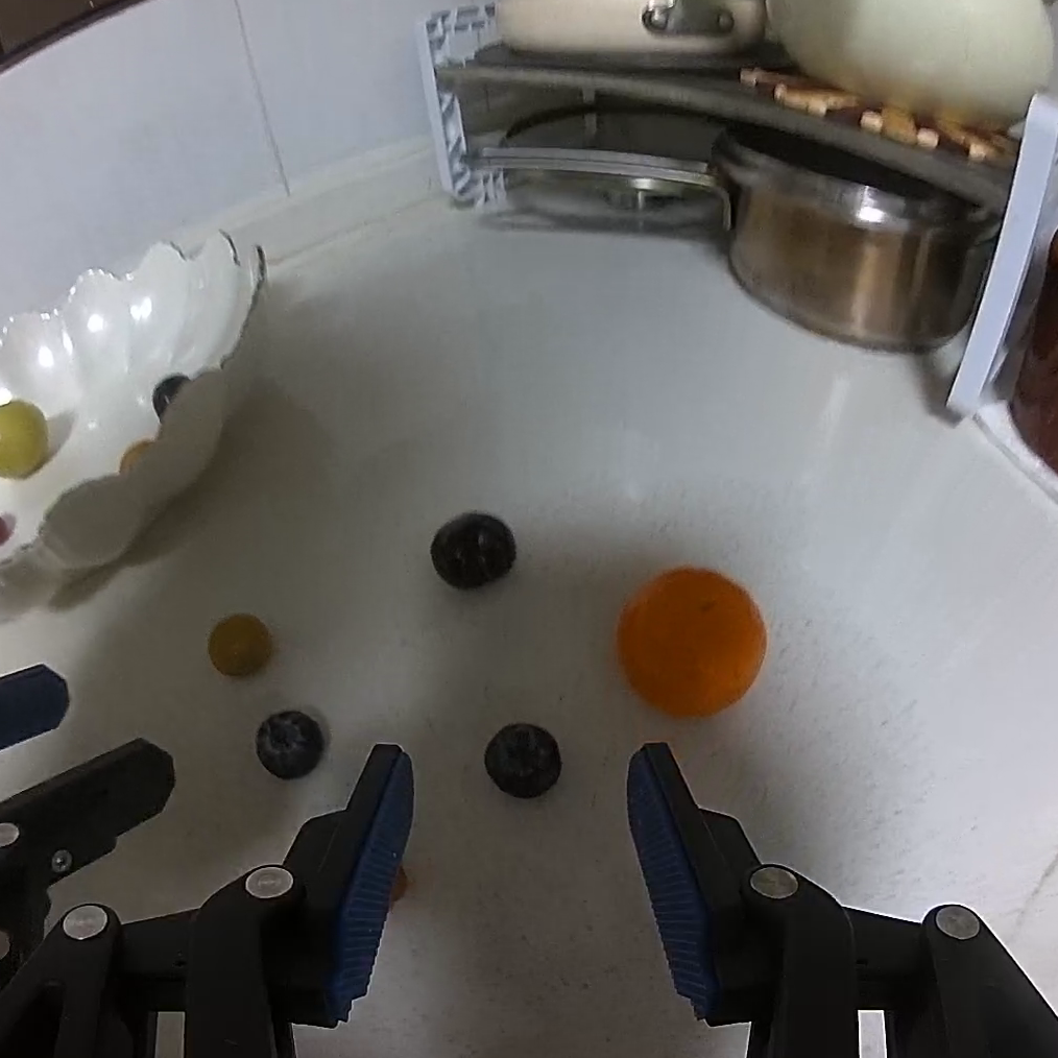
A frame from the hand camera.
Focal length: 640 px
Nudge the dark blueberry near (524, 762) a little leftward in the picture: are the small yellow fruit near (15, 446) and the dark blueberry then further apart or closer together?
closer together
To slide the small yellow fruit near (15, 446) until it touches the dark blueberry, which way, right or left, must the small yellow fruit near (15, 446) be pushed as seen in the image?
right
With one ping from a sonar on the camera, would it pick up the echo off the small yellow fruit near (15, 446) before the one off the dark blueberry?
no
